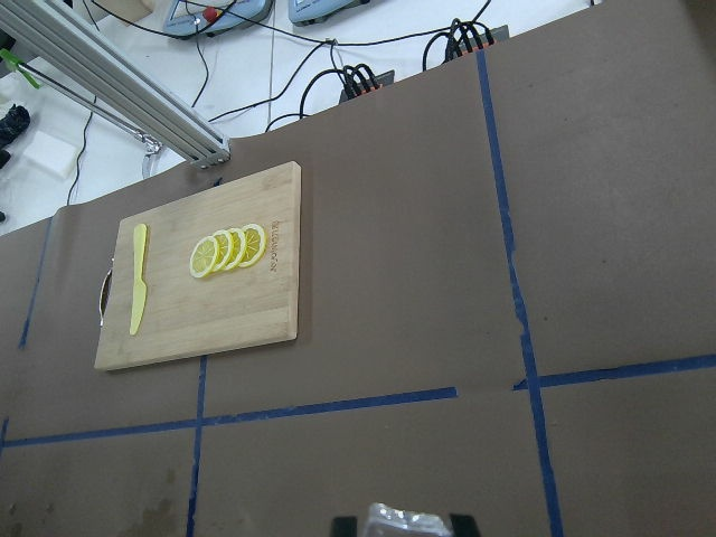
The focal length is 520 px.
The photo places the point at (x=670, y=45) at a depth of 515mm.
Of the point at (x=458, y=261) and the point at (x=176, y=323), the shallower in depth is the point at (x=458, y=261).
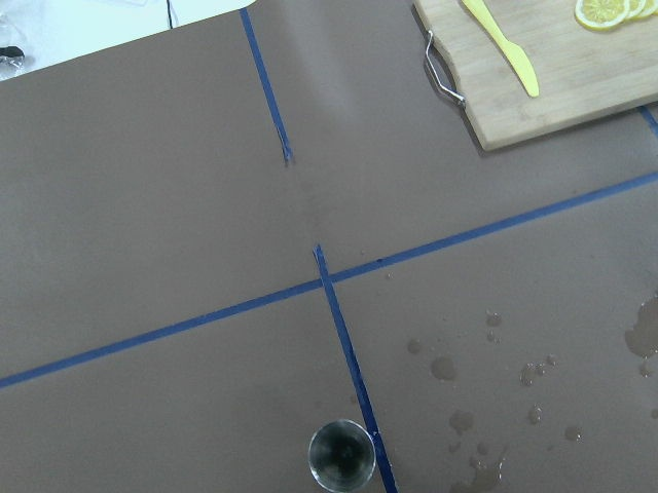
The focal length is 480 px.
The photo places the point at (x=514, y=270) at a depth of 486mm.
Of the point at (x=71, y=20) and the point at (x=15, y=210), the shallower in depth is the point at (x=15, y=210).
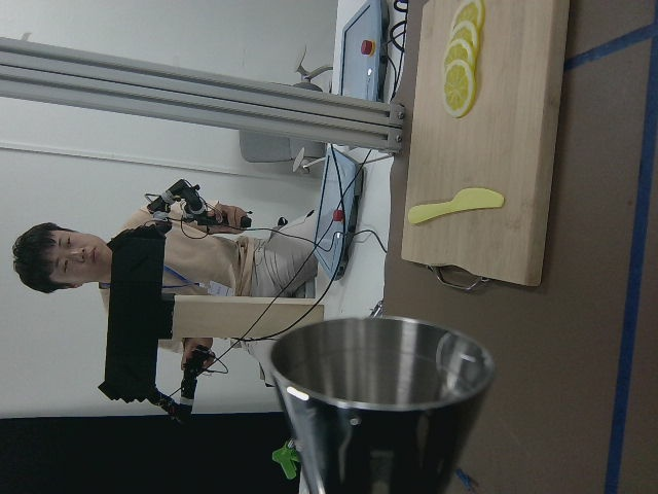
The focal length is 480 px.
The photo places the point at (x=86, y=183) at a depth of 2322mm.
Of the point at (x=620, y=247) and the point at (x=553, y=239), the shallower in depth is the point at (x=620, y=247).
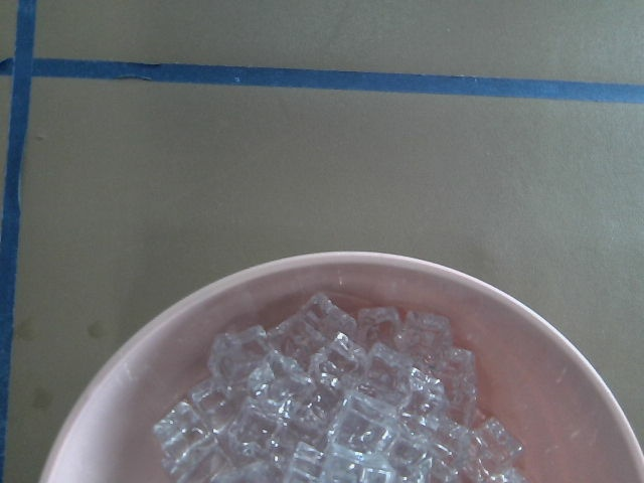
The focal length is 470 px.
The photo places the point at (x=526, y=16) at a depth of 255mm.
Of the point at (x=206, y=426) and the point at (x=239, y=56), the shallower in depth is the point at (x=206, y=426).
